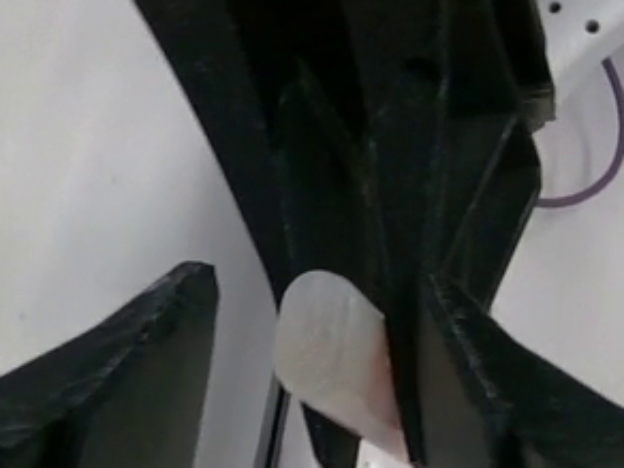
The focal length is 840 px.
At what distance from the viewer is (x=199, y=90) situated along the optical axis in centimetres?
16.7

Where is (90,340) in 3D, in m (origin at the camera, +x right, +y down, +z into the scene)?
(-0.028, 0.013, 0.108)

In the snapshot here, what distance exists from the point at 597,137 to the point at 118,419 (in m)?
0.65

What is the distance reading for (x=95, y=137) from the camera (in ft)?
1.67

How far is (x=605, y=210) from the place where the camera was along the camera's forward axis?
0.65 metres

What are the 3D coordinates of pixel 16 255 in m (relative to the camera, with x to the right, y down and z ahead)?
(-0.157, 0.011, 0.452)

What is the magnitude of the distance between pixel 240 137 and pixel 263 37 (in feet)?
0.07

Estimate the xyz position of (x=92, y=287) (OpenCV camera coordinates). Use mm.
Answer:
(-118, 28, 460)

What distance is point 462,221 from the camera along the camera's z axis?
0.17 meters

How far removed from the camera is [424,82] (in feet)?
0.50

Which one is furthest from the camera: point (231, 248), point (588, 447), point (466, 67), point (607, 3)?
point (231, 248)

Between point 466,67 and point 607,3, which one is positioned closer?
point 466,67

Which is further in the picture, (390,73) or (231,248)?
(231,248)

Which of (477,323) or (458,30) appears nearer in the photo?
(477,323)

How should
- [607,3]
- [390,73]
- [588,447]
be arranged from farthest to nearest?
[607,3], [390,73], [588,447]

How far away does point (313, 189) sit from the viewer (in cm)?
17.2

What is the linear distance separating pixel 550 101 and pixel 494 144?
2.6cm

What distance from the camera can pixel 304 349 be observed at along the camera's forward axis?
0.498ft

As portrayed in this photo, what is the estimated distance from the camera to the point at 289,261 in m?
0.17

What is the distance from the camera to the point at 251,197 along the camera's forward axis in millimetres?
170

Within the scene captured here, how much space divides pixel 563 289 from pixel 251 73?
0.47m

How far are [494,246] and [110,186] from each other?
342 millimetres

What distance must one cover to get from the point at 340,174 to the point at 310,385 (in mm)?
50
